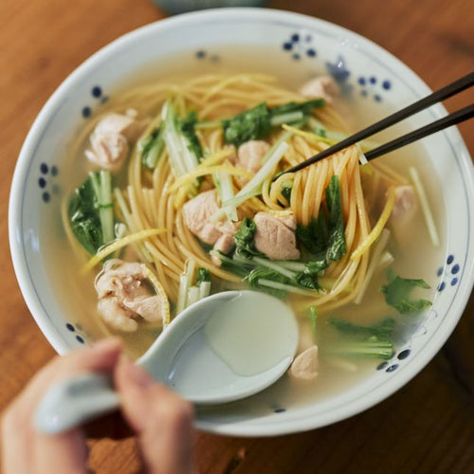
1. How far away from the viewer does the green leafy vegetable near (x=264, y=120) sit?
Approx. 0.437 meters.
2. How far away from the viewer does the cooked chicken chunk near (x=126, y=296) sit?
Approx. 0.400 meters.
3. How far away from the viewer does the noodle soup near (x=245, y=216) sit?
Approx. 0.414 meters.
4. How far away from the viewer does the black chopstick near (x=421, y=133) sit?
Approx. 0.379 meters.
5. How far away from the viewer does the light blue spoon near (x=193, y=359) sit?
Approx. 0.375 meters.
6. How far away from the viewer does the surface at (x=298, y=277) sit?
Approx. 0.408 meters.
